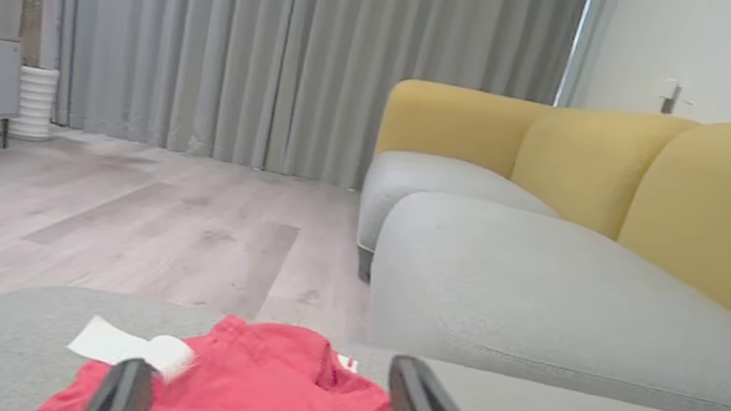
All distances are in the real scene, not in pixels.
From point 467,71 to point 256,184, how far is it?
53.77 inches

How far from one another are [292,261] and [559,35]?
2.362 meters

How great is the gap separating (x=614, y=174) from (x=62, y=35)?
3198 mm

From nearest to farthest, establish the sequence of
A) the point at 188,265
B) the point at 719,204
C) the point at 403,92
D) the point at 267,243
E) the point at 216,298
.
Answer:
the point at 719,204 → the point at 216,298 → the point at 188,265 → the point at 267,243 → the point at 403,92

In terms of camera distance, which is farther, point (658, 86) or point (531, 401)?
point (658, 86)

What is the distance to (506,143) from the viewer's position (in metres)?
2.876

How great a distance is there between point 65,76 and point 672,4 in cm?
311.3

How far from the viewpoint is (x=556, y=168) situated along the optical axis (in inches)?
90.36

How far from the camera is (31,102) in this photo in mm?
2919

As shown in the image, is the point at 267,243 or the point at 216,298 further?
the point at 267,243

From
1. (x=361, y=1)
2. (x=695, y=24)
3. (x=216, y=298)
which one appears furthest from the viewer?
(x=361, y=1)

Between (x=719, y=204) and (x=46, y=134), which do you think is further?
(x=46, y=134)

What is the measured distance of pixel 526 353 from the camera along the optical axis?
2.233ft

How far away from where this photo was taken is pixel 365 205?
84.62 inches

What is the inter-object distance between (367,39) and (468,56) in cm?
56.1

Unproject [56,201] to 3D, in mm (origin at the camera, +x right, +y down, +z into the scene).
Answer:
(-1063, -27, 2003)

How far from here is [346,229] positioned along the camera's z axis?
8.632 ft

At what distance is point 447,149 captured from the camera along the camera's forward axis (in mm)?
2930

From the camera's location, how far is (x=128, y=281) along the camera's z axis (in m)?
1.453

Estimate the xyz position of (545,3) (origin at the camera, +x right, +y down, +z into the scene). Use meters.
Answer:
(0.929, -1.044, 3.652)

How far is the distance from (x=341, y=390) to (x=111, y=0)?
12.417 ft

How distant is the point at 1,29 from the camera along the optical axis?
301.3 centimetres

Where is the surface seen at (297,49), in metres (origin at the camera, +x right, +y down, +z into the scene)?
(-0.401, -0.875, 3.665)
